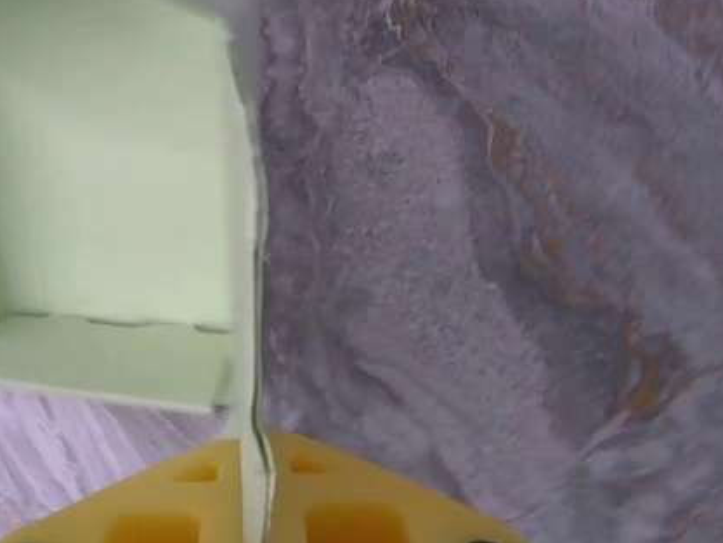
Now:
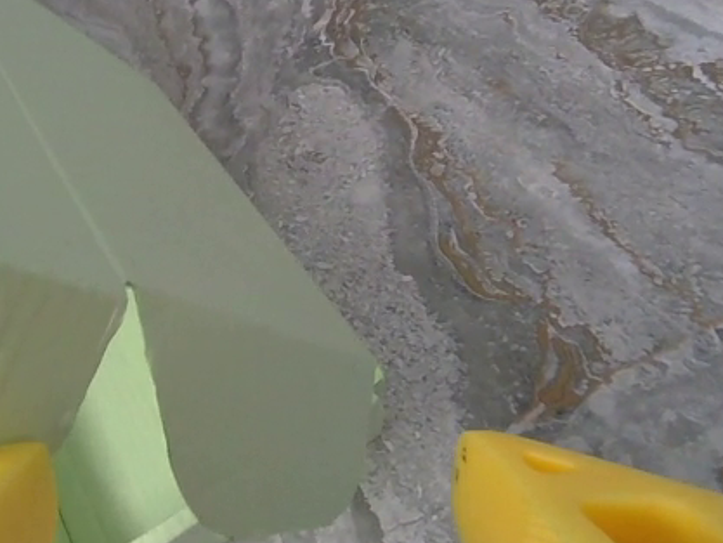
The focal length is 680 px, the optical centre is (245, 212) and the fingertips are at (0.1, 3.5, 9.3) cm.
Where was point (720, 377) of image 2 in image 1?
out of view
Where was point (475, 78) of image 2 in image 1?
[550, 68]
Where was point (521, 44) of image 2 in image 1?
[596, 27]
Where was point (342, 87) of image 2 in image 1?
[413, 78]
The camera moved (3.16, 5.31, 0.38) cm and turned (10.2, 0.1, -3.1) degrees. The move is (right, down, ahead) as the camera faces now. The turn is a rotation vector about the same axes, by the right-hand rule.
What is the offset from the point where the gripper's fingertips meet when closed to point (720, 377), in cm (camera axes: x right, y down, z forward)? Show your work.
In image 1: out of view, so can't triangulate
Depth ~ 19.8 cm
Right of the camera ~ 14.0 cm
Down from the camera ~ 4.9 cm
Offset = (right, down, depth) - fingertips = (14.0, 4.9, 19.8) - (0.1, 3.5, 9.3) = (13.9, 1.4, 10.5) cm
Between the fingers? no
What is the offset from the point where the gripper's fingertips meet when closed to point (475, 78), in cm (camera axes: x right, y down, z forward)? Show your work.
In image 1: (550, 68)
Lens distortion: small
Corrected for the turn = (550, 68) rotated by (-10.2, -0.1, 3.1) degrees = (547, 207)
Disparity in y = 207 - 78 = 129 px
Pixels from centre = 207 - 212 = -5 px
Depth = (focal length * move down - pixels from centre * move ahead) / disparity = (680 * 5.31 - (-5) * 0.38) / 129 = (3610.8 - (-1.9)) / 129 = 3612.7 / 129 = 28.0 cm
Right of the camera = (x - centre x) * depth / focal length = (475 - 245) * 28.0 / 680 = 9.5 cm
Down from the camera = (y - centre y) * depth / focal length = (78 - 212) * 28.0 / 680 = -5.5 cm
Offset = (right, down, depth) - fingertips = (9.5, -5.5, 28.0) - (0.1, 3.5, 9.3) = (9.4, -9.0, 18.7) cm
Between the fingers? no
